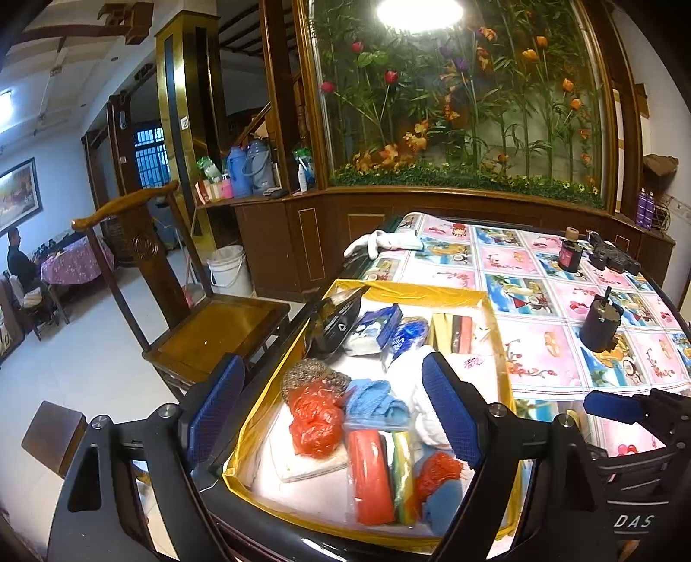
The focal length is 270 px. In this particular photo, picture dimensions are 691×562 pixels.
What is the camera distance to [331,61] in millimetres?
1150

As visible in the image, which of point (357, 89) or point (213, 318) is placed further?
point (357, 89)

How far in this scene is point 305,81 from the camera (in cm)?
120.3

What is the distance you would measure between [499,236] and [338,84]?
1252mm

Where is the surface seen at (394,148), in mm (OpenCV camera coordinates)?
(329, -725, 1271)

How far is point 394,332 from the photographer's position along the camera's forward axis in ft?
1.000

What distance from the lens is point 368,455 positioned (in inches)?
6.46

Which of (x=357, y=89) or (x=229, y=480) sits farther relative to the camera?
(x=357, y=89)

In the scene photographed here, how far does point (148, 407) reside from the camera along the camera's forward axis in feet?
3.508

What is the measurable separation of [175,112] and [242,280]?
147.4 cm

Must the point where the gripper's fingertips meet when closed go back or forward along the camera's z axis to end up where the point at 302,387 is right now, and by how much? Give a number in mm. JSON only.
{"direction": "forward", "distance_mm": 88}

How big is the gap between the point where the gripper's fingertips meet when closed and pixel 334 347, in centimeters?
15.5

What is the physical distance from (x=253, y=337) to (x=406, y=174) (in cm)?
113.5

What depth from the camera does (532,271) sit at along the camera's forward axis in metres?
0.431

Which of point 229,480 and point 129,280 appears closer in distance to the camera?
point 229,480

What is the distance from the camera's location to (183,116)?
1493 mm

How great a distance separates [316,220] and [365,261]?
111.8 centimetres

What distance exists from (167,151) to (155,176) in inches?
106.81

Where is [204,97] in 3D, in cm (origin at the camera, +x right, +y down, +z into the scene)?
(-102.3, -148.8, 156.7)

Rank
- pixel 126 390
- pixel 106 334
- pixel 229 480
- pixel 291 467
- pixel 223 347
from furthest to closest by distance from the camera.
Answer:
pixel 106 334, pixel 126 390, pixel 223 347, pixel 291 467, pixel 229 480

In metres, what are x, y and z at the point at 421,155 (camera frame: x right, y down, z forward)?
(0.475, -0.688, 1.255)

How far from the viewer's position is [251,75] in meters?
3.008

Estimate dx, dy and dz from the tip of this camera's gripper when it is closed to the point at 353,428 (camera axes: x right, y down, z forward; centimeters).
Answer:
(1.6, 7.6, 5.4)

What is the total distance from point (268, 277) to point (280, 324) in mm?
981

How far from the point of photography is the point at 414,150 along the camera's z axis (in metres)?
1.242

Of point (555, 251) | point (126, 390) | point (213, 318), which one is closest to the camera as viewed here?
point (555, 251)

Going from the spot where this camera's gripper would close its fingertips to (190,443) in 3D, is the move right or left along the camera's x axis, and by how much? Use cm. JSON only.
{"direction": "left", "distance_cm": 4.1}
